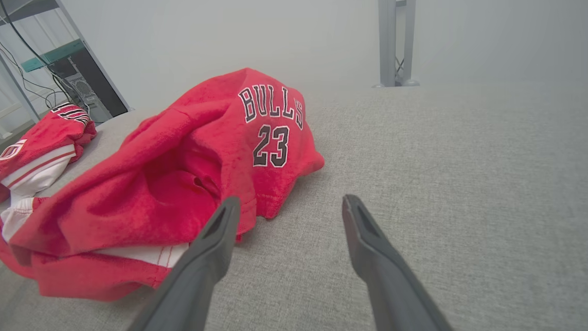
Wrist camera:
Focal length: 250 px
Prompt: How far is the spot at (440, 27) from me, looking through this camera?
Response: Roughly 530 millimetres.

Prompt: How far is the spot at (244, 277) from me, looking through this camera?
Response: Roughly 166 millimetres.

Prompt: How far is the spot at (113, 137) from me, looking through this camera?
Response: Roughly 430 millimetres.

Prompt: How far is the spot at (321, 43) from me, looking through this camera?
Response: Roughly 621 millimetres.

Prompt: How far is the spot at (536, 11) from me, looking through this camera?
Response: Roughly 459 millimetres.

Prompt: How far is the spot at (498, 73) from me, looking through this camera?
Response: Roughly 549 millimetres.

